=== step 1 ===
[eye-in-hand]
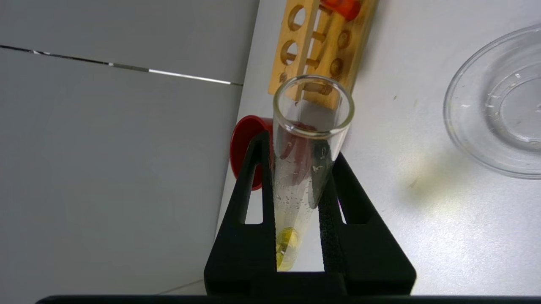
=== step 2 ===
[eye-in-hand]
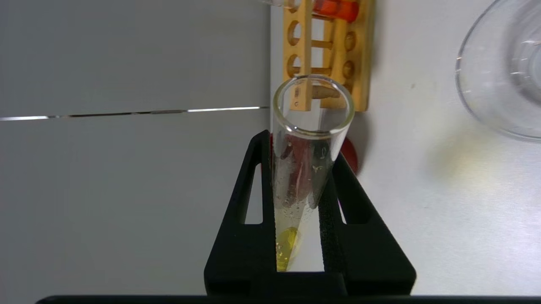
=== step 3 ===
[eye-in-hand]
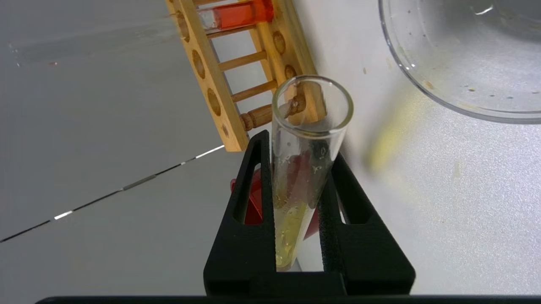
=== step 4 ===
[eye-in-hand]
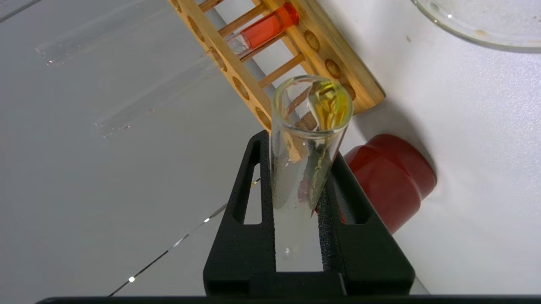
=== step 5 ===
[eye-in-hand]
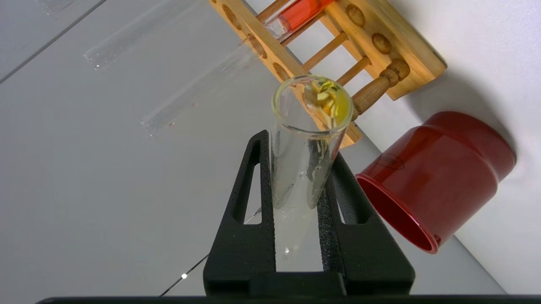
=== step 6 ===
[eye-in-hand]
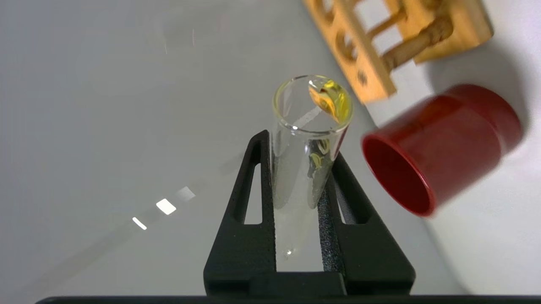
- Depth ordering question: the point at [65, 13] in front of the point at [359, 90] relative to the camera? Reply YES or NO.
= NO
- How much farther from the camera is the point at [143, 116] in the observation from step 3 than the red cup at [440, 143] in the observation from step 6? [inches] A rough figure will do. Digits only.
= 8
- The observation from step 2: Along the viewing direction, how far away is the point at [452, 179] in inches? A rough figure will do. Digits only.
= 9
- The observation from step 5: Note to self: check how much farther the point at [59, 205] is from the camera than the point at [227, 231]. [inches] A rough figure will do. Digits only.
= 13
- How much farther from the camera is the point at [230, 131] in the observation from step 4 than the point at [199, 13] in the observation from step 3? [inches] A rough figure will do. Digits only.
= 9
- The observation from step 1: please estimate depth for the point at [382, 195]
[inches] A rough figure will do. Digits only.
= 11
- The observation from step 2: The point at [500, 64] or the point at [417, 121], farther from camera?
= point at [417, 121]
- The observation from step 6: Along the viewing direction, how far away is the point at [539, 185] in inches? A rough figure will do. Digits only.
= 8
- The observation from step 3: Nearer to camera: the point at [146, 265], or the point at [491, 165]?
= point at [491, 165]
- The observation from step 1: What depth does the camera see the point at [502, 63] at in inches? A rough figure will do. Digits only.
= 8
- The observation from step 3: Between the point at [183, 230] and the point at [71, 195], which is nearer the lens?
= point at [71, 195]
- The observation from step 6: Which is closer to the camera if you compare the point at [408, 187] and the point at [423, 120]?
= point at [423, 120]
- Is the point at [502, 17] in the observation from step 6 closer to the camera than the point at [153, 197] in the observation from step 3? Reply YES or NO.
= YES
